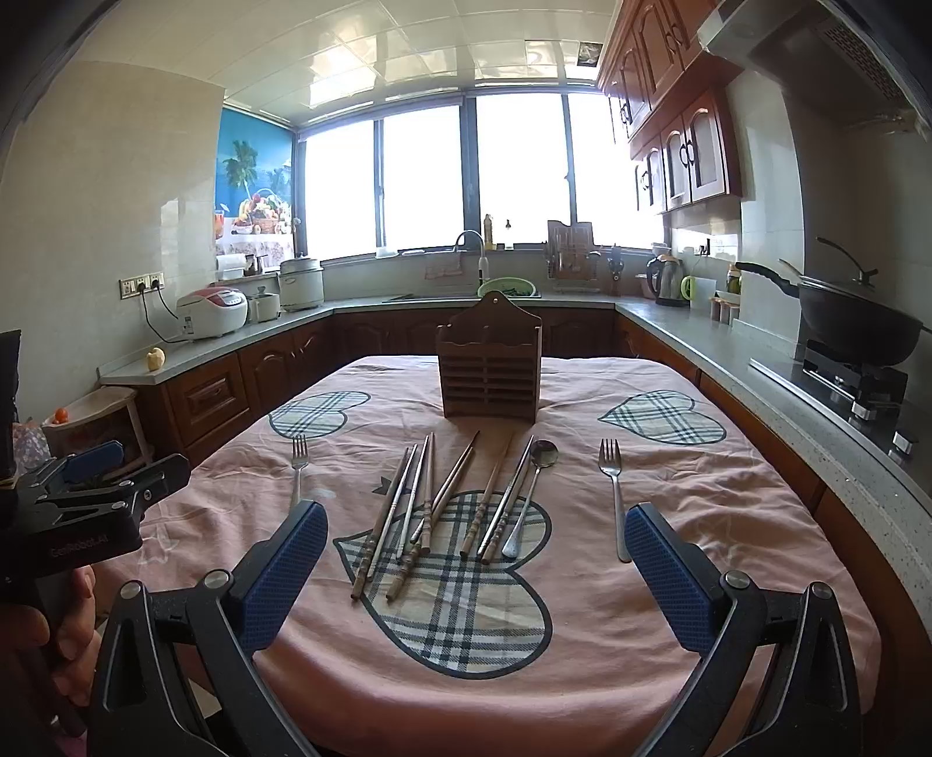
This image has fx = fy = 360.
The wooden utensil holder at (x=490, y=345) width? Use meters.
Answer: 0.148 m
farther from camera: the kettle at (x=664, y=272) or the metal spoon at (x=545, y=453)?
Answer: the kettle
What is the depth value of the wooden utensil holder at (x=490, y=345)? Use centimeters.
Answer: 49.6 cm
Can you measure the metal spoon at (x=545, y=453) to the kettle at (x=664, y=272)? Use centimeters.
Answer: 159.5 cm
